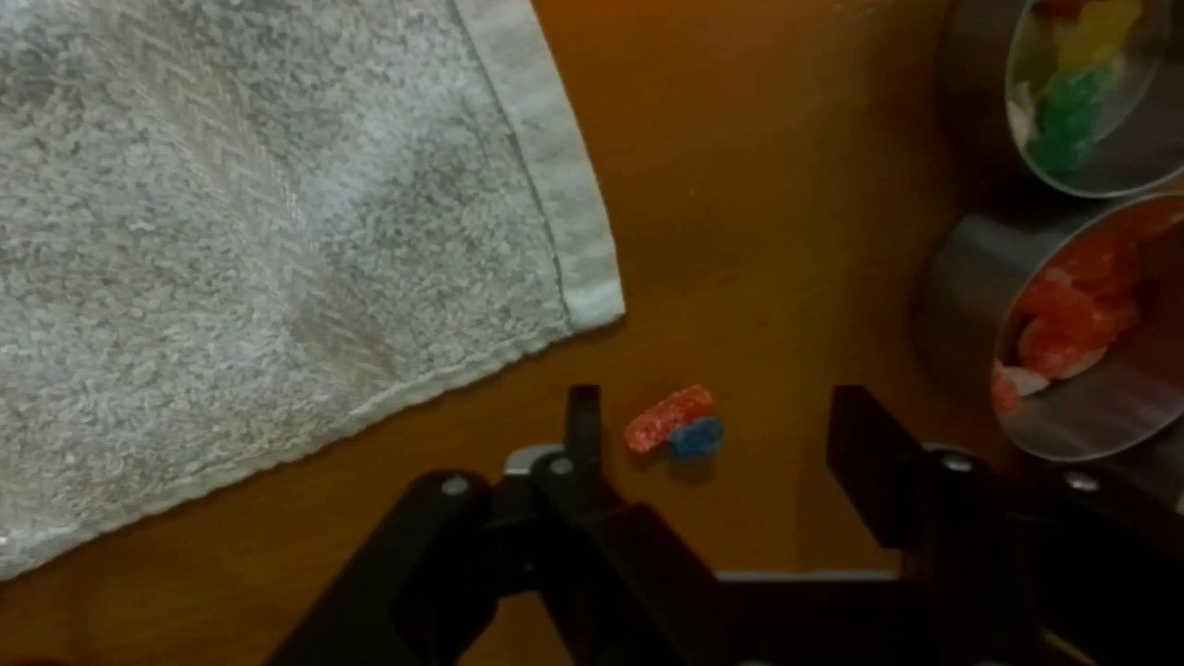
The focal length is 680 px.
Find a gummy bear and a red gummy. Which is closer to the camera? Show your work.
Gummy bear: pixel (1091, 43), depth ≈ 15.2 cm
Red gummy: pixel (688, 405), depth ≈ 18.5 cm
Depths: 15.2 < 18.5
Answer: gummy bear
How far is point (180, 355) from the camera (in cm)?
15.9
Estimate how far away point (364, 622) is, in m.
0.085
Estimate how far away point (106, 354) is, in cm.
15.6
